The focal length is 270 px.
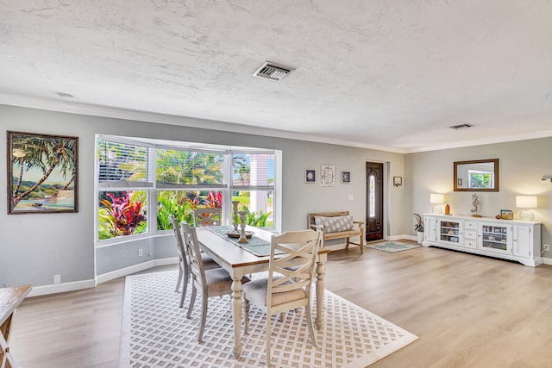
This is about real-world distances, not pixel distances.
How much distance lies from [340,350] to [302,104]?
2680 mm

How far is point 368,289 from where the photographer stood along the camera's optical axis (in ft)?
11.8

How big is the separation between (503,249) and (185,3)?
250 inches

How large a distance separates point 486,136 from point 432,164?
1431 mm

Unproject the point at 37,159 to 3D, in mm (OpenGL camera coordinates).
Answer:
(-2883, 292, -3275)

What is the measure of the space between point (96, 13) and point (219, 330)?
8.60ft

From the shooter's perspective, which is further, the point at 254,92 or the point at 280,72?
the point at 254,92

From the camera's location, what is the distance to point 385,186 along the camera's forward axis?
23.3ft

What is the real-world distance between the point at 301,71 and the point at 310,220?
3600mm

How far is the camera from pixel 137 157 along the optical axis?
4.33 metres

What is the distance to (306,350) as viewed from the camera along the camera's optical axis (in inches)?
88.2

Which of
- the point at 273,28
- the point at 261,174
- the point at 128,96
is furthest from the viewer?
the point at 261,174

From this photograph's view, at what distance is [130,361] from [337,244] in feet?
14.9

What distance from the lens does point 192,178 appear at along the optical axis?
15.8 ft

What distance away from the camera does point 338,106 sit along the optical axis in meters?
3.49

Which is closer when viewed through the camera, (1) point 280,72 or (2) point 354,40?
(2) point 354,40

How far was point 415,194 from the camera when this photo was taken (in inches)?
280

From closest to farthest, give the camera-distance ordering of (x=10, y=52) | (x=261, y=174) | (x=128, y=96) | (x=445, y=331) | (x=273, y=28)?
(x=273, y=28)
(x=10, y=52)
(x=445, y=331)
(x=128, y=96)
(x=261, y=174)

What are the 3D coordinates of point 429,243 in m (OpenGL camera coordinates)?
(3.54, -1.37, -6.23)

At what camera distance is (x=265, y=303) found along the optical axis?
2158 millimetres

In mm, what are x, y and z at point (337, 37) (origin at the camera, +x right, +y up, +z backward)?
(425, 1009, -1865)

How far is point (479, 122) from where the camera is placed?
423 cm

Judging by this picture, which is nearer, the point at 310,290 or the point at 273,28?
the point at 273,28
